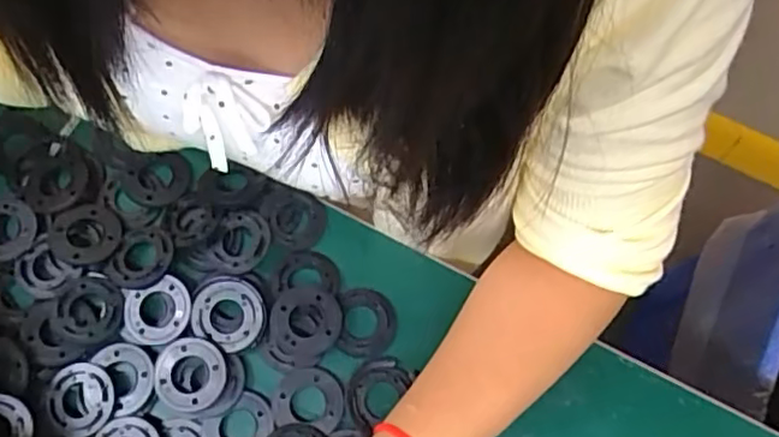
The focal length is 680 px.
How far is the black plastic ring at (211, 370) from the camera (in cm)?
42.1
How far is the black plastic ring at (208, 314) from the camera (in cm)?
43.2
